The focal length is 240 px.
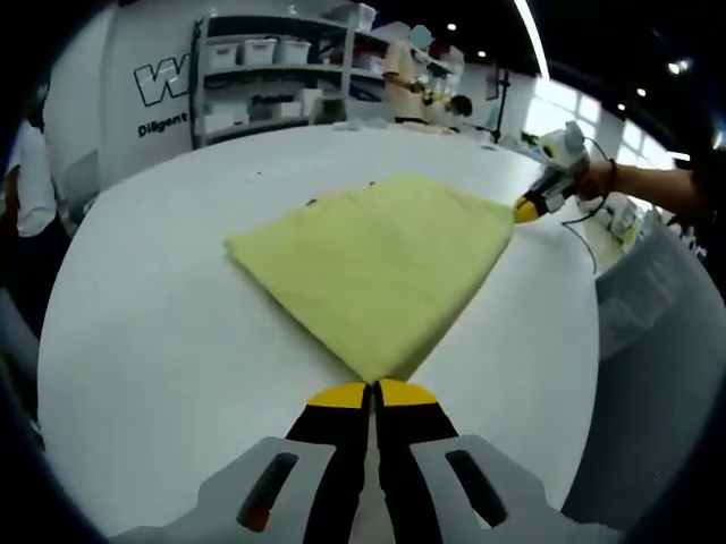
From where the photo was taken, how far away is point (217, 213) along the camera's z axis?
0.287 metres

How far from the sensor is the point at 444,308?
179 millimetres

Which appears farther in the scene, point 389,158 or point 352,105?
point 352,105

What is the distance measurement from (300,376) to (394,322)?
71 mm

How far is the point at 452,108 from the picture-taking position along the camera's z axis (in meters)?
1.834

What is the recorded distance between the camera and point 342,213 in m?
0.279

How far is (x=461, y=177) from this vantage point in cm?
51.0

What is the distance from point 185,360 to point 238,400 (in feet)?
0.180

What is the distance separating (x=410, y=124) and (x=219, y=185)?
126.0 cm

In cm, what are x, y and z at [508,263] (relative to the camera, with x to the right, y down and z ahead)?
(16.8, -1.0, 25.4)

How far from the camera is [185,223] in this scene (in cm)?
26.2

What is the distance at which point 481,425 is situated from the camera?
4.62 inches

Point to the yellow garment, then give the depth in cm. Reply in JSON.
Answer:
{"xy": [380, 268], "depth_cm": 20.0}

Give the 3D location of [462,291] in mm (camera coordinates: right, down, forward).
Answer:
(82, 18, 198)

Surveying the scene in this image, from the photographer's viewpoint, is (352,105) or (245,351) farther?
(352,105)

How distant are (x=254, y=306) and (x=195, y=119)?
2.543 m

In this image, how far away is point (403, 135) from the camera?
37.59 inches

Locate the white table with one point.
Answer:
(159, 340)

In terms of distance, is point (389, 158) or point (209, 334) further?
point (389, 158)
